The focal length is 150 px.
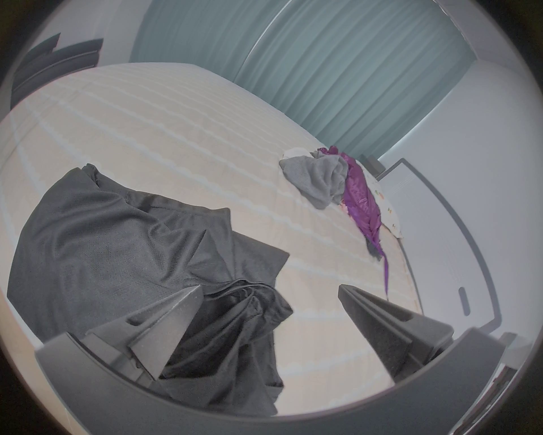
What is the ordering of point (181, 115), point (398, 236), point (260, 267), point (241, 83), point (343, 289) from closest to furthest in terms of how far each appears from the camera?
1. point (343, 289)
2. point (260, 267)
3. point (181, 115)
4. point (398, 236)
5. point (241, 83)

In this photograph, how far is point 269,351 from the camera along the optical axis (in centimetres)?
12.8

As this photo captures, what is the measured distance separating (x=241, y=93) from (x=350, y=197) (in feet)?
2.92

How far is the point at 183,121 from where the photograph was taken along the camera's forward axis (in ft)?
0.88

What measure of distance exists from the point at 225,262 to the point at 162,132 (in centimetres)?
26.9

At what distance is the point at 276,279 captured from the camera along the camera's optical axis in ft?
0.64

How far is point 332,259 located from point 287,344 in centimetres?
19.3

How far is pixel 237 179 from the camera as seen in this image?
0.26m

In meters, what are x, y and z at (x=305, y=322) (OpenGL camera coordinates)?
(0.050, -0.150, -0.179)

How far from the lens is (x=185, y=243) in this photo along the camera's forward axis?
0.450ft

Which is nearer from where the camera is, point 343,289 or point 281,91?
point 343,289

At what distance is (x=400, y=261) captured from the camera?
65.1cm

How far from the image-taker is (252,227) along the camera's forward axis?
0.22 m

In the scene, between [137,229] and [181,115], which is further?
[181,115]

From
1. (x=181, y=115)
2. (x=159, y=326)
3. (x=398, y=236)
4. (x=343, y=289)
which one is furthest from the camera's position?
(x=398, y=236)

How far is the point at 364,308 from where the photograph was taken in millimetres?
61

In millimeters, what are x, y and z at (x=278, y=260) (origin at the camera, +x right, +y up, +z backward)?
(10, -53, -182)

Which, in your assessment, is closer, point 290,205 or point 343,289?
point 343,289

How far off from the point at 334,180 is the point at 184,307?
1.275 feet

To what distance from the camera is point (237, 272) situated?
0.16m

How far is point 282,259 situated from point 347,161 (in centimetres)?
41.8

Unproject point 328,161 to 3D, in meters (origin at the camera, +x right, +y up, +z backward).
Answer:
(0.149, 0.145, -0.352)

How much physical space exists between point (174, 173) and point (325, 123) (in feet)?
5.07
